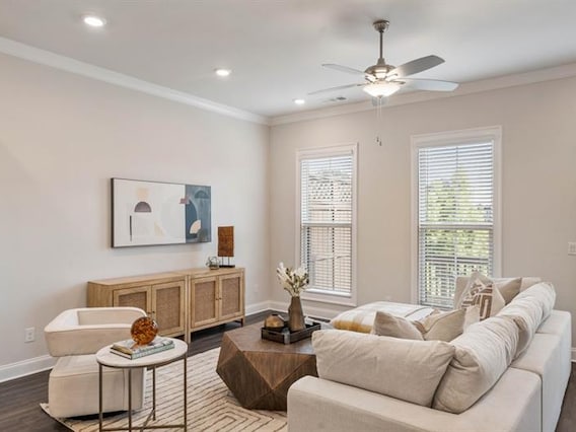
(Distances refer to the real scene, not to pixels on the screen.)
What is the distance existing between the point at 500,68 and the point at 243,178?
356 centimetres

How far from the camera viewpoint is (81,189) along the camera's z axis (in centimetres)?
434

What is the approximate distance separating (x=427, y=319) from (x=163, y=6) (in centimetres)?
282

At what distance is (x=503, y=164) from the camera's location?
15.0 ft

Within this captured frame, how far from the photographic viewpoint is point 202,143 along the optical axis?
561cm

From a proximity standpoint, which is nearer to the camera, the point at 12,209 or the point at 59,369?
the point at 59,369

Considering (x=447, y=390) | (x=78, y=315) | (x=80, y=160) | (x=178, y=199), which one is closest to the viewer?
(x=447, y=390)

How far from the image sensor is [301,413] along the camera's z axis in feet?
6.52

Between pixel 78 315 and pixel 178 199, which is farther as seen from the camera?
pixel 178 199

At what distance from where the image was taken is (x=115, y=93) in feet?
15.2

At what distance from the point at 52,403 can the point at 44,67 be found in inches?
117

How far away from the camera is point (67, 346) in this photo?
2.97 meters

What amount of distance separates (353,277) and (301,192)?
1493 mm

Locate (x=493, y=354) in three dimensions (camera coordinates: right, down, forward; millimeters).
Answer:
(929, 626, 1900)

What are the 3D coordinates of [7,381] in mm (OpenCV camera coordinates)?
(-2397, 1419, 3715)

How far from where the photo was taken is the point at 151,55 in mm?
4047

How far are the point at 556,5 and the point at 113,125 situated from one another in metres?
4.17

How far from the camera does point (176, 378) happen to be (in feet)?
12.2

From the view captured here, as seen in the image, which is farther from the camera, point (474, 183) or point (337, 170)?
point (337, 170)

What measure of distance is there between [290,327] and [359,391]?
4.89 feet

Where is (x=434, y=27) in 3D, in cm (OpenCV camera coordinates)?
(119, -152, 342)

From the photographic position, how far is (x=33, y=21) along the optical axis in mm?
3383

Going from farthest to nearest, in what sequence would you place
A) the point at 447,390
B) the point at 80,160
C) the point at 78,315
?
the point at 80,160, the point at 78,315, the point at 447,390
